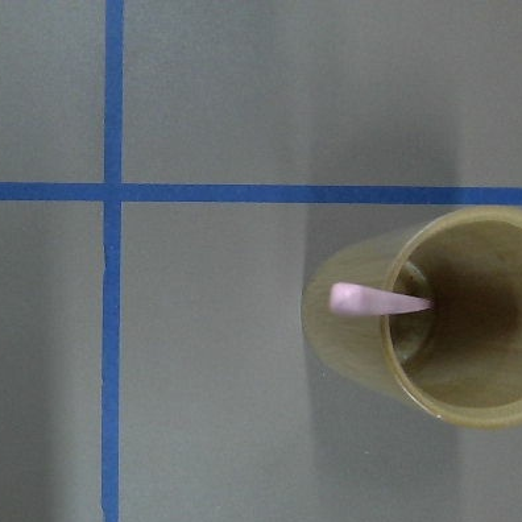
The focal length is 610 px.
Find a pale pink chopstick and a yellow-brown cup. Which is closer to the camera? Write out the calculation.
Pale pink chopstick: at (380, 301), depth ~ 22.7 cm
Yellow-brown cup: at (468, 318), depth ~ 30.8 cm
Compare the depths: 22.7 < 30.8
Answer: pale pink chopstick
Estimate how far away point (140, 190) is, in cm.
34.4
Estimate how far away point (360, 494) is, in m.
0.354
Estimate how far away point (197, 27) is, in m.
0.341
